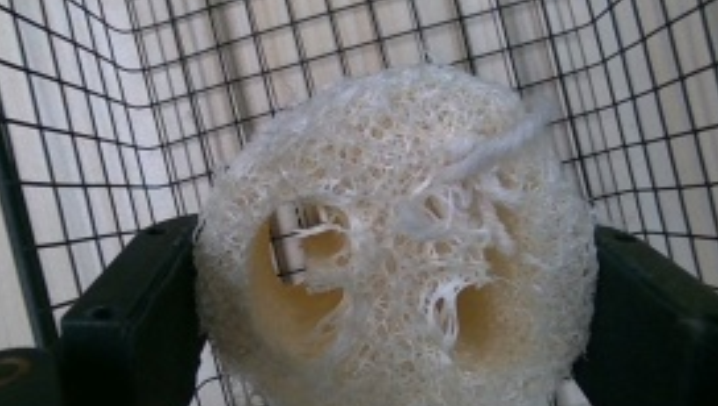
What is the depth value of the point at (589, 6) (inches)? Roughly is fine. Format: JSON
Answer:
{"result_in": 7}
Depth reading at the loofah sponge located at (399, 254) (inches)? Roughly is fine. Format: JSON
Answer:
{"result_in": 3}
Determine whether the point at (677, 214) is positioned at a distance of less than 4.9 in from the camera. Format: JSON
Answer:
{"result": false}
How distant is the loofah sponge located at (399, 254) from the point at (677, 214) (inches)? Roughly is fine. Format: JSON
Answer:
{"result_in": 6}
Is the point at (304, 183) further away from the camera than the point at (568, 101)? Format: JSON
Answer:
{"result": false}
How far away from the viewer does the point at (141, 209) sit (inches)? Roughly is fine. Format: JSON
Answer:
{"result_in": 7}
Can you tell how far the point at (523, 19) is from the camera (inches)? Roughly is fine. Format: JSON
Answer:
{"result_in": 7}
